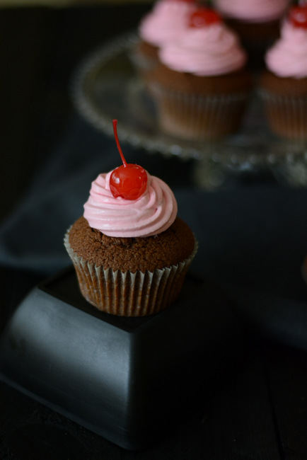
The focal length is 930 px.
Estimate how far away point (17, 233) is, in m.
0.64
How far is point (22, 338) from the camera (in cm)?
51.2
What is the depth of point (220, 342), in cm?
51.5
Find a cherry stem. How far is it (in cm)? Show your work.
Position in the image: (118, 142)
Opposite edges: (113, 119), (124, 166)
Size in pixels = sqrt((124 - 113)^2 + (166 - 119)^2) = 48 px
Real size: about 2.5 cm
Distance = focal length * real size / size in pixels = 930 * 2.5 / 48 = 48.4 cm
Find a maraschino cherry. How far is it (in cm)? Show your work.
Position in the image: (126, 176)
Opposite edges: (114, 119), (132, 199)
Size in pixels = sqrt((132 - 114)^2 + (199 - 119)^2) = 82 px
Real size: about 4.2 cm
Distance = focal length * real size / size in pixels = 930 * 4.2 / 82 = 47.6 cm
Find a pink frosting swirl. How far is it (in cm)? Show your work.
Position in the image: (130, 210)
Opposite edges: (84, 209), (176, 209)
Size in pixels = 176 - 84 = 92 px
Real size: about 4.8 cm
Distance = focal length * real size / size in pixels = 930 * 4.8 / 92 = 48.5 cm
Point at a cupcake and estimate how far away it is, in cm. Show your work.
Position in the image: (131, 244)
Opposite edges: (115, 124), (134, 315)
Size in pixels = sqrt((134 - 115)^2 + (315 - 124)^2) = 192 px
Real size: about 10.1 cm
Distance = focal length * real size / size in pixels = 930 * 10.1 / 192 = 48.9 cm
